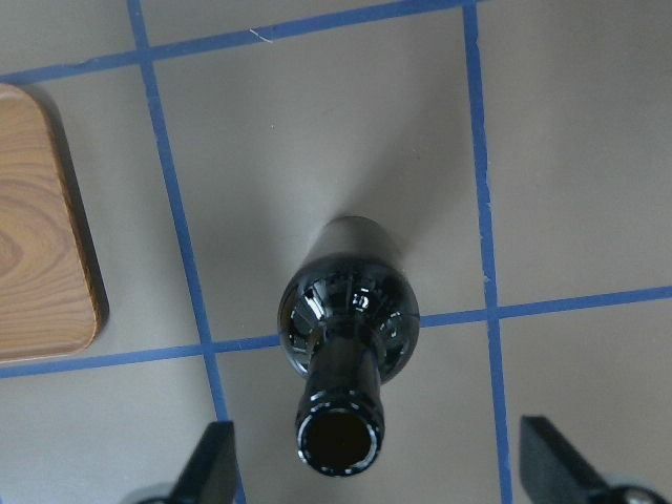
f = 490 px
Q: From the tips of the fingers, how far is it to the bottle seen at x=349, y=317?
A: Approximately 2.7 inches.
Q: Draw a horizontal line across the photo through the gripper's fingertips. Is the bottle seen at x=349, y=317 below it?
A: No.
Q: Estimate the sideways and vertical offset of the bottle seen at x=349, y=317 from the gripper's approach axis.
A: 0.3 inches to the left, 0.8 inches up.
